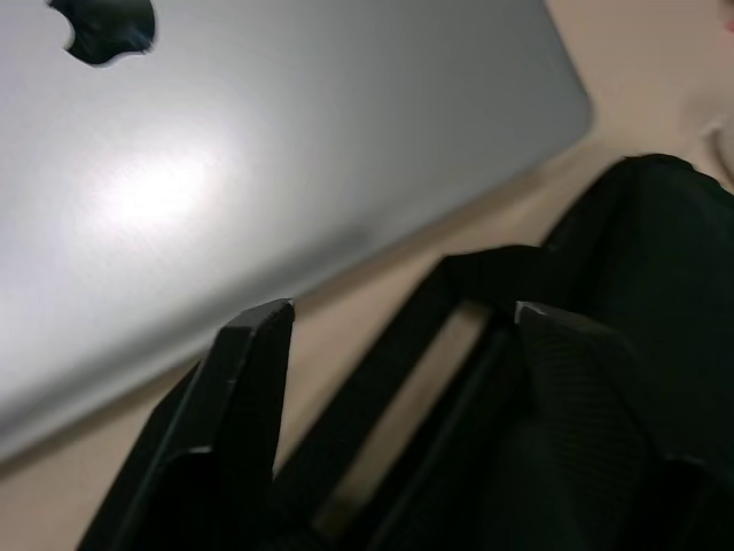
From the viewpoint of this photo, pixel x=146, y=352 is 0.12 m away.
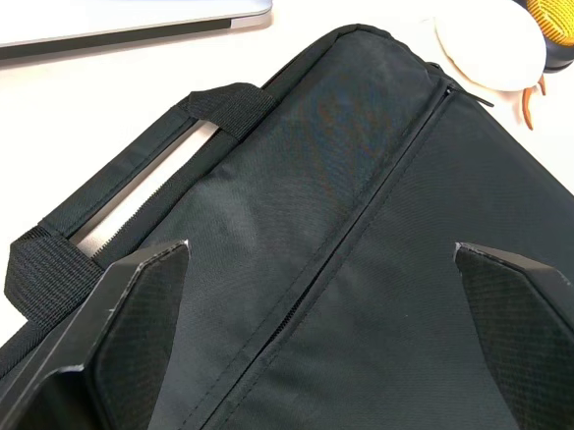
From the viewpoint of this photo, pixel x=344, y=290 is 0.20 m away.
